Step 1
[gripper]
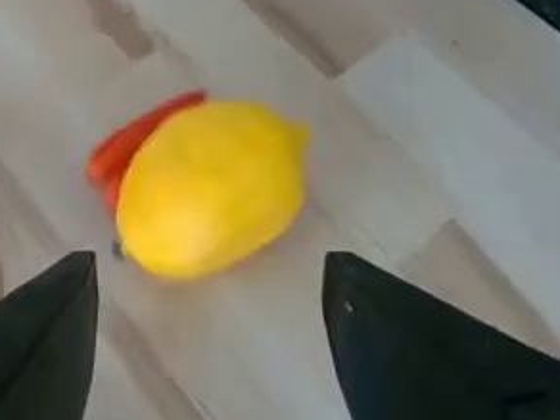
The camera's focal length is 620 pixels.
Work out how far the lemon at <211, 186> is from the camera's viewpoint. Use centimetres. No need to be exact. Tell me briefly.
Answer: 18 cm or so.
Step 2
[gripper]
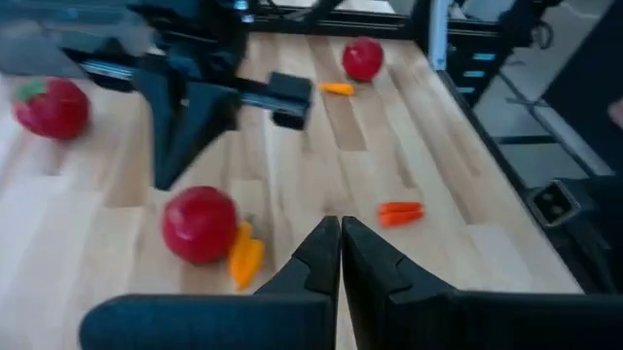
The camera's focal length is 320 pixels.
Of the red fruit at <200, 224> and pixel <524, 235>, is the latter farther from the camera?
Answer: Yes.
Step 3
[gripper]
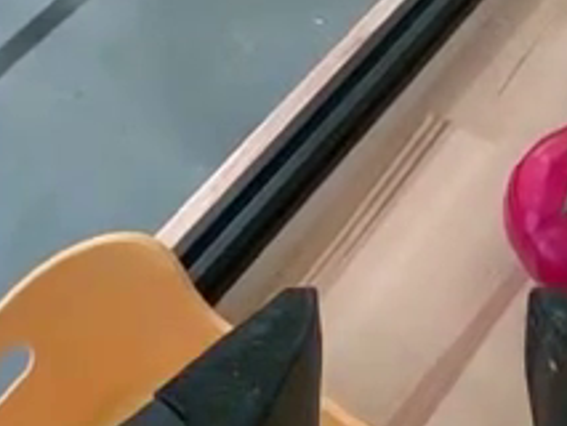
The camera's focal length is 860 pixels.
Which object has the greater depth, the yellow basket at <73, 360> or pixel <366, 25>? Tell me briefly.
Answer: Pixel <366, 25>, I'd say.
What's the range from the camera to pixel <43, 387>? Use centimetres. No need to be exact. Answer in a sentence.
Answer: That's 28 cm.
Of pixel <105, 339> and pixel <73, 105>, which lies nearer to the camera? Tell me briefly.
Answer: Pixel <105, 339>.
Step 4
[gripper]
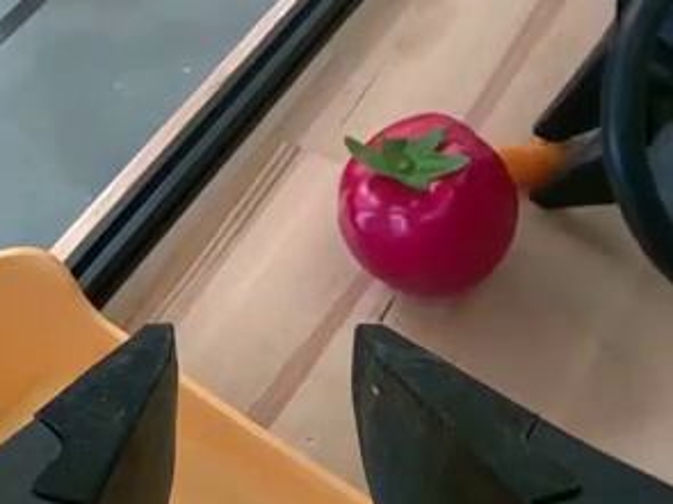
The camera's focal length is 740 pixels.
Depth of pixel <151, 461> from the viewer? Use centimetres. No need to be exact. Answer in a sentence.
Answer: The depth is 8 cm.
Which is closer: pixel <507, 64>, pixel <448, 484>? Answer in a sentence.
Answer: Pixel <448, 484> is in front.
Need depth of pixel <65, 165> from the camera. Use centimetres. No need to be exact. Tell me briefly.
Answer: 153 cm, roughly.
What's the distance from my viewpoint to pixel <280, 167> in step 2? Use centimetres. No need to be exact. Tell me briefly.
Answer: Somewhere near 38 cm.
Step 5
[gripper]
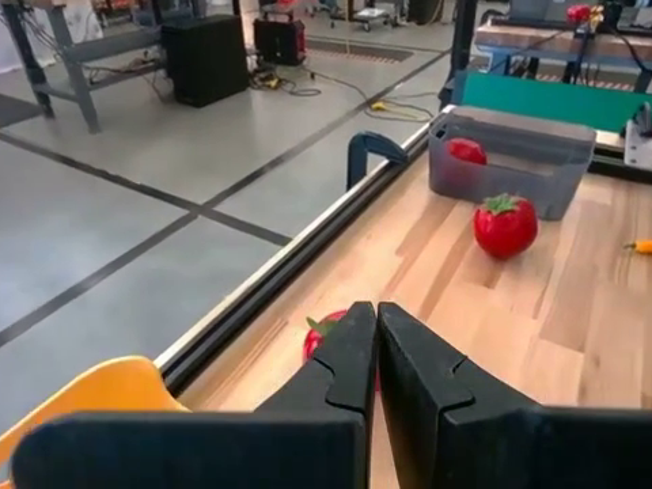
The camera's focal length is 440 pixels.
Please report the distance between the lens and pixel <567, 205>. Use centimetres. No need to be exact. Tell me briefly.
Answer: Close to 53 cm.
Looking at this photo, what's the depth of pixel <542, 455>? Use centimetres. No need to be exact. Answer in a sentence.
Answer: It's 4 cm away.
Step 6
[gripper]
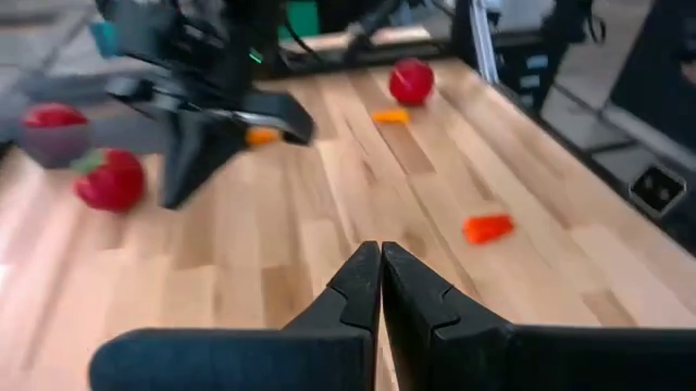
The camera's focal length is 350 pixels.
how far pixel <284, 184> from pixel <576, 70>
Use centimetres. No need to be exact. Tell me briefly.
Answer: Somewhere around 262 cm.
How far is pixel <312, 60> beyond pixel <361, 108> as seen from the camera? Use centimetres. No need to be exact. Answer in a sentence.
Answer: I'd say 8 cm.
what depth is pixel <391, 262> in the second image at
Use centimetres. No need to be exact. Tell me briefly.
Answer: 7 cm.
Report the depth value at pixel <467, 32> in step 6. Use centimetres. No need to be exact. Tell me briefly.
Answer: Looks like 64 cm.
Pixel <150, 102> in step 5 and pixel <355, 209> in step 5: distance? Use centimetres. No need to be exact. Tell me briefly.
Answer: About 366 cm apart.
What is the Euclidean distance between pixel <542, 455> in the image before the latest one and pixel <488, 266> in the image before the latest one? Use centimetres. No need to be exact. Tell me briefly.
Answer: Just about 47 cm.
